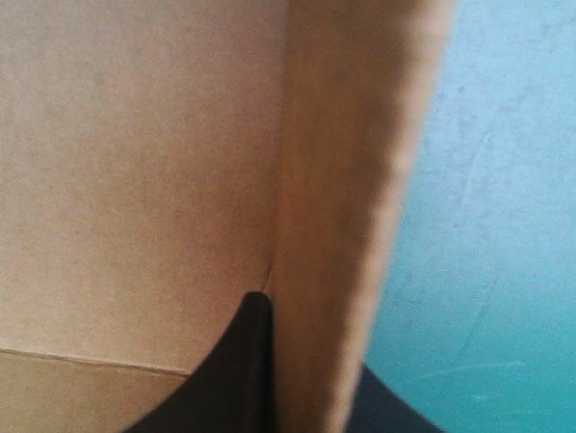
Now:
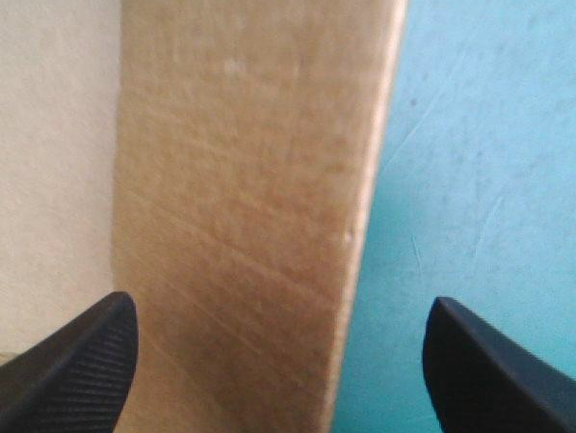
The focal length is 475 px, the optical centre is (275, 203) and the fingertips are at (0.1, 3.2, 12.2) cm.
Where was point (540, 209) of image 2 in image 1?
[531, 146]
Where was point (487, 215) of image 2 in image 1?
[474, 156]
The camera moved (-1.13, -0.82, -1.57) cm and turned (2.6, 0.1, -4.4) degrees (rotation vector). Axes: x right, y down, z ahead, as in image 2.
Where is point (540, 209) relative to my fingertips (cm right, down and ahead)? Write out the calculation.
In image 1: (531, 146)
Lens distortion: small
Without the rotation = (531, 146) rotated by (-2.6, -0.1, 4.4) degrees = (532, 187)
Parallax in y = 187 − 209 = -22 px
Pixels from centre = 187 − 203 = -16 px
Depth = (focal length × move down − pixels from centre × move ahead) / parallax = (475 × (-0.82) − (-16) × (-1.57)) / (-22) = (-389.5 − 25.12) / (-22) = -414.62 / (-22) = 18.8 cm
Right of the camera ≈ 10.3 cm
Down from the camera ≈ 0.3 cm
From the fingertips = (right, down, depth) − fingertips = (10.3, 0.3, 18.8) − (0.1, 3.2, 12.2) = (10.2, -2.9, 6.6) cm
Between the fingers? no
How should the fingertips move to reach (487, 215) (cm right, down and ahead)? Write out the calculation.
In image 1: (474, 156)
Lens distortion: small
Without the rotation = (474, 156) rotated by (-2.6, -0.1, 4.4) degrees = (475, 193)
Parallax in y = 193 − 215 = -22 px
Pixels from centre = 193 − 203 = -10 px
Depth = (focal length × move down − pixels from centre × move ahead) / parallax = (475 × (-0.82) − (-10) × (-1.57)) / (-22) = (-389.5 − 15.7) / (-22) = -405.2 / (-22) = 18.4 cm
Right of the camera = (x − centre x) × depth / focal length = (487 − 275) × 18.4 / 475 = 8.2 cm
Down from the camera = (y − centre y) × depth / focal length = (215 − 203) × 18.4 / 475 = 0.5 cm
From the fingertips = (right, down, depth) − fingertips = (8.2, 0.5, 18.4) − (0.1, 3.2, 12.2) = (8.1, -2.7, 6.2) cm
Between the fingers? no
